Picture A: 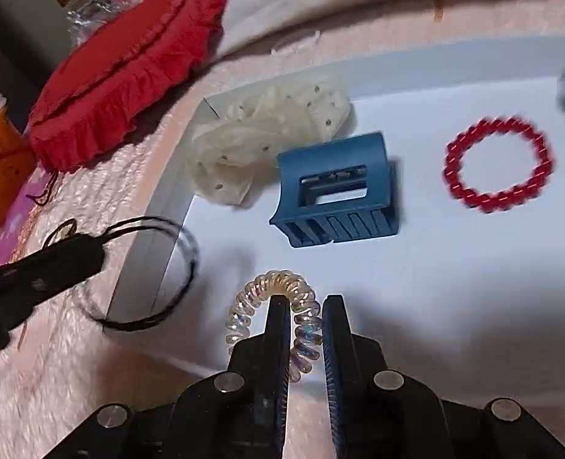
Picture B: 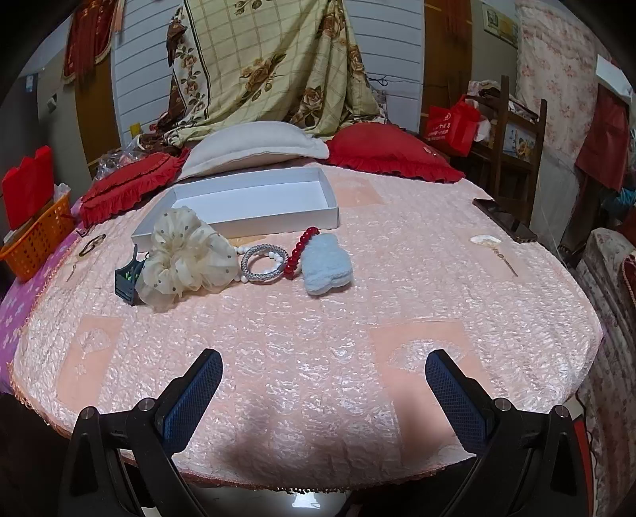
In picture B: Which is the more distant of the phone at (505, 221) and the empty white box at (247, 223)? the phone
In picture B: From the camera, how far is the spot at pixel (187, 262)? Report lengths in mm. ~236 mm
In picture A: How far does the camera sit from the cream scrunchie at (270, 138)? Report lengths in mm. ~216 mm
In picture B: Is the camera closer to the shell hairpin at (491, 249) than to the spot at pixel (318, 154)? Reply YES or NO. YES
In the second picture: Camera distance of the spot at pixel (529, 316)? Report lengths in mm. ~221 mm
